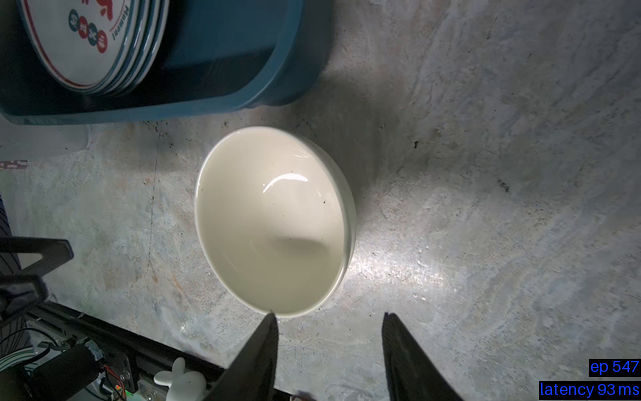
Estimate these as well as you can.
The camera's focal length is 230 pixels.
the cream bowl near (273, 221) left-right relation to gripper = left
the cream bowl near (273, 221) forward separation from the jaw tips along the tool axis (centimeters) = 11.7
